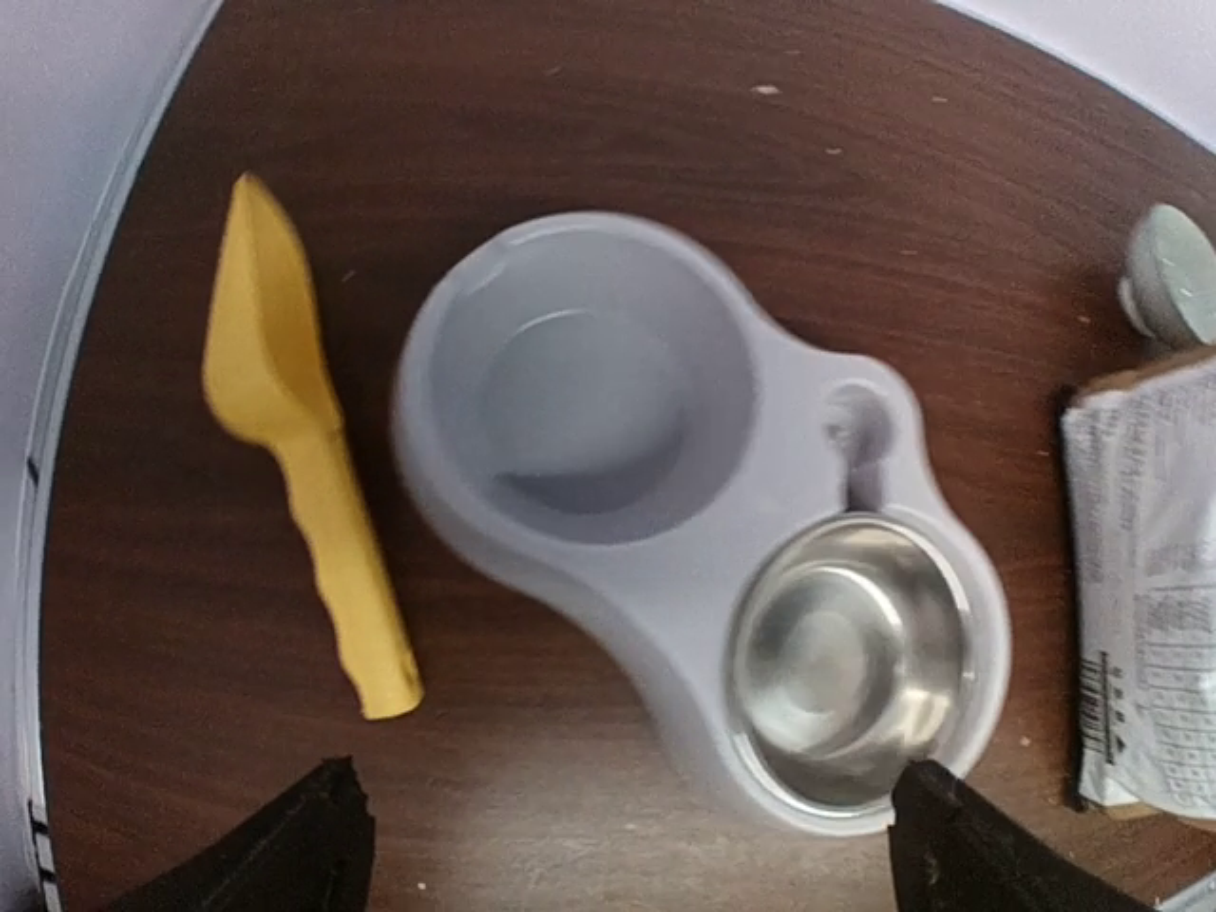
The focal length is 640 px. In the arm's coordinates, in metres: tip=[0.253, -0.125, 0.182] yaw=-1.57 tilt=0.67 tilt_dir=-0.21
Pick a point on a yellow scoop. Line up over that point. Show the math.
Yellow scoop: at (268, 388)
Spot straight below the gripper: (567, 692)
Error right in the image ≈ -0.114 m
Error up in the image ≈ 0.106 m
Image right, in the arm's axes = (cos(yaw), sin(yaw)) = (cos(-1.57), sin(-1.57)) = (0.001, -1.000)
Image up, in the arm's axes = (-sin(yaw), cos(yaw)) = (1.000, 0.001)
Move = error right * image right + error up * image up = -0.114 * (0.001, -1.000) + 0.106 * (1.000, 0.001) = (0.106, 0.114) m
Goal = tip + move = (0.253, -0.125) + (0.106, 0.114) = (0.359, -0.011) m
Length of the move = sqrt(0.106^2 + 0.114^2) = 0.156 m
Lined up already (within 0.02 m)? 0.156 >= 0.02, so no
